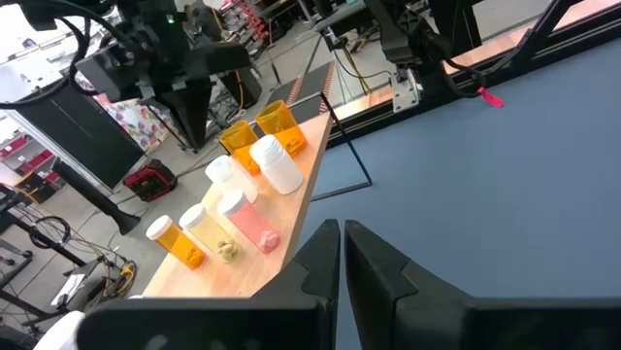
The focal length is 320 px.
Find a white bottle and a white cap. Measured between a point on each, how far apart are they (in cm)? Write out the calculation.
White bottle: pixel (281, 171), depth ≈ 33.5 cm
White cap: pixel (192, 217), depth ≈ 28.5 cm
Difference in the image plane ≈ 8.7 cm
Depth difference = 33.5 - 28.5 = 5.0 cm
Distance = √(difference in the image plane² + depth difference²) = √(8.7² + 5.0²) = 10.0 cm
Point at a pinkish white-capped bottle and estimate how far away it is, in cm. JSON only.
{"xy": [236, 208], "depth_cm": 26.3}
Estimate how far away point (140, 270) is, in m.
2.498
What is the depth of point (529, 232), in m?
0.331
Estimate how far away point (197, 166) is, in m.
3.540
